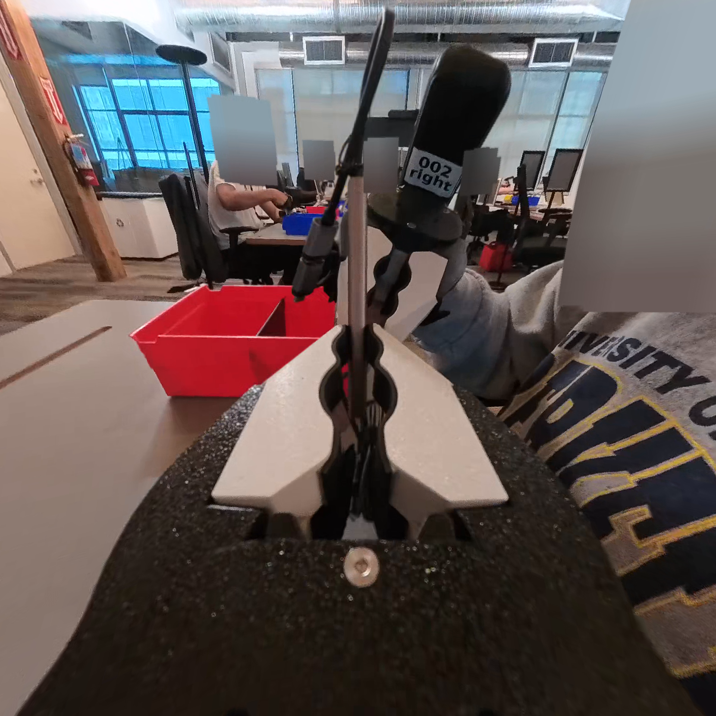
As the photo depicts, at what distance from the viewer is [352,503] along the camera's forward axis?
156 mm

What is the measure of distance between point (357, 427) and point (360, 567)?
0.077 m

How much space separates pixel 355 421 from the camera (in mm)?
131

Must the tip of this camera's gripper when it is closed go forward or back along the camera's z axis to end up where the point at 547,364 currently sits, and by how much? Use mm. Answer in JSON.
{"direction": "forward", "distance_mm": 143}

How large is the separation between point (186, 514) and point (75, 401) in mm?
509

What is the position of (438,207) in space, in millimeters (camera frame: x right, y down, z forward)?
(62, -115, 229)

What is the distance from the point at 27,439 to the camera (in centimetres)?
35.4

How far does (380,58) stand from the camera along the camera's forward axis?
3.73 inches

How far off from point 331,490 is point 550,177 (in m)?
3.358

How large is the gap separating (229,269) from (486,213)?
3.385 m

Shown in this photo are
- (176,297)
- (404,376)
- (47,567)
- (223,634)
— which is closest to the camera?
(223,634)

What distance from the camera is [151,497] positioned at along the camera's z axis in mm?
63

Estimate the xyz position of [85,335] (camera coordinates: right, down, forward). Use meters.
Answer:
(-0.536, -0.044, 0.591)

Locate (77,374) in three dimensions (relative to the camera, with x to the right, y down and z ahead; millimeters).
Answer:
(-444, 26, 476)

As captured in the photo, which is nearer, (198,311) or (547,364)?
(547,364)

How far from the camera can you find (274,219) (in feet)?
7.253

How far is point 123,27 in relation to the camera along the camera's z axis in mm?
3396

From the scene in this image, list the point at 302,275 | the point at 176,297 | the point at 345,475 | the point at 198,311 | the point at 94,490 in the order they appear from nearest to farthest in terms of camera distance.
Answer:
the point at 302,275 < the point at 345,475 < the point at 94,490 < the point at 198,311 < the point at 176,297

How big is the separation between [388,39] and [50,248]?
18.177ft

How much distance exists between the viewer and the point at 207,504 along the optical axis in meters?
0.062

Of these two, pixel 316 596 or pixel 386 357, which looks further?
pixel 386 357

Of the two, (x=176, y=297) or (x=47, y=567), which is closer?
(x=47, y=567)

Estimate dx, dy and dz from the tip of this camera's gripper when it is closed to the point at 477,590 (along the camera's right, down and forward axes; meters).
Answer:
(0.019, 0.052, -0.105)

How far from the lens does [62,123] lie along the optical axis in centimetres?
257.9

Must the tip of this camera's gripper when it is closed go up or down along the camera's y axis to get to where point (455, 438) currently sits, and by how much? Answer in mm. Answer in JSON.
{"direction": "down", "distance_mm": 36}

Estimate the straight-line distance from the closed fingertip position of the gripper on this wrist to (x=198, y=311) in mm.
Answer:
463

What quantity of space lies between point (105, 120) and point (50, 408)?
6.453 m
